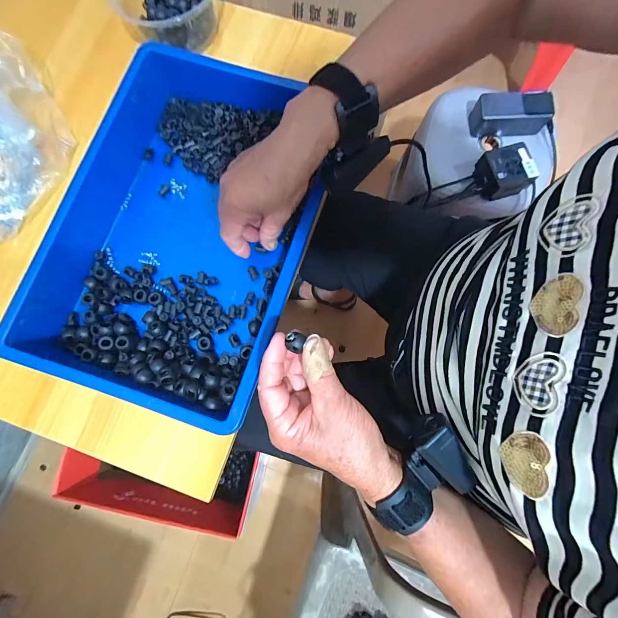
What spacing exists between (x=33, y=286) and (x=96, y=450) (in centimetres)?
18.1

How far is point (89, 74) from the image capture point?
1.408 ft

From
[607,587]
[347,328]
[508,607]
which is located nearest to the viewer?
[607,587]

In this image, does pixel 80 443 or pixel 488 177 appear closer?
pixel 80 443

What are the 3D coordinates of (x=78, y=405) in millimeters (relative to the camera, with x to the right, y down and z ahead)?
(-266, 113, 356)

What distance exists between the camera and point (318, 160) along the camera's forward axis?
272 mm

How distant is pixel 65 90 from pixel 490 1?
476mm

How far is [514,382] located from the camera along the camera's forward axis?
0.620 ft

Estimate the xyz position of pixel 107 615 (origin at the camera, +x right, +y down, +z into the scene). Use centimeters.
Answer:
(-48.5, 74.0, 71.6)

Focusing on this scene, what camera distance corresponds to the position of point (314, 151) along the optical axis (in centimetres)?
26.3

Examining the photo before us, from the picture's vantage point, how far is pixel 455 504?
253 millimetres

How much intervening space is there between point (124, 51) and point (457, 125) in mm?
583

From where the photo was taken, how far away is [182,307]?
0.346 m

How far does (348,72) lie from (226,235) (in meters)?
0.167

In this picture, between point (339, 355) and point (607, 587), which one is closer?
point (607, 587)

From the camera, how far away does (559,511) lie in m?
0.154

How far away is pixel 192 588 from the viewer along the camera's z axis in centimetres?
74.1

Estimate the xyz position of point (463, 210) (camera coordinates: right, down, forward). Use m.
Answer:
(0.307, -0.194, 0.627)

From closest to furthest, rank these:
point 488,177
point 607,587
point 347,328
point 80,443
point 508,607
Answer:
point 607,587, point 508,607, point 80,443, point 488,177, point 347,328

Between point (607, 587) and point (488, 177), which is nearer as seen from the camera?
point (607, 587)

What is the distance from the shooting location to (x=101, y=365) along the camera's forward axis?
0.314 meters
